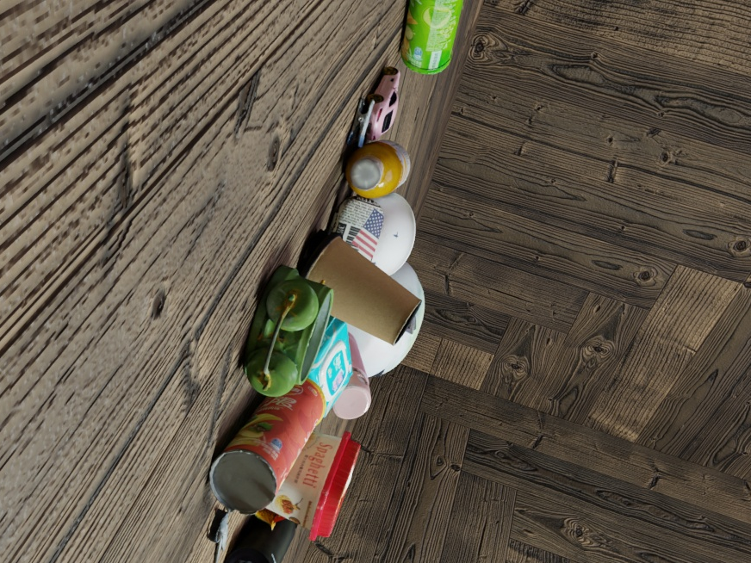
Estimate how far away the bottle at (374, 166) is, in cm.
98.8
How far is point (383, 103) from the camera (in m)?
0.97
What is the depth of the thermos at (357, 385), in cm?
117.1
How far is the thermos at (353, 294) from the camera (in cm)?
89.1
